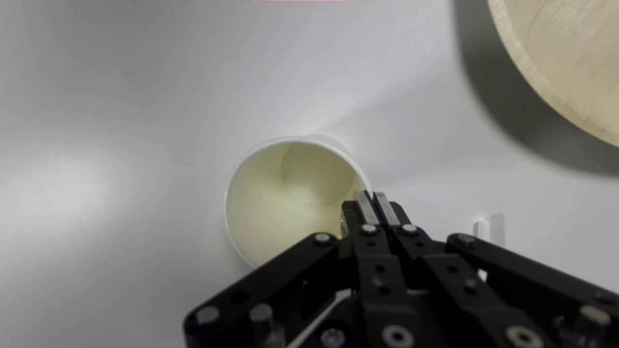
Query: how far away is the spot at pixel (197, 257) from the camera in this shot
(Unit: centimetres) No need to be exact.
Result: 30 centimetres
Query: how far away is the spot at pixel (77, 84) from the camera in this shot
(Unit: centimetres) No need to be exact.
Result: 26 centimetres
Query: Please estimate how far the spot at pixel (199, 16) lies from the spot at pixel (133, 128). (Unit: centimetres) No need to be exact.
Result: 10 centimetres
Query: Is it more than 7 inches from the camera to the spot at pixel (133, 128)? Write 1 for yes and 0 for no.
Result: 1
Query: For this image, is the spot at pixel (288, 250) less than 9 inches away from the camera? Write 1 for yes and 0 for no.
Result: 1
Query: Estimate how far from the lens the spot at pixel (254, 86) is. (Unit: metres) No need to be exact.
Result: 0.24 metres
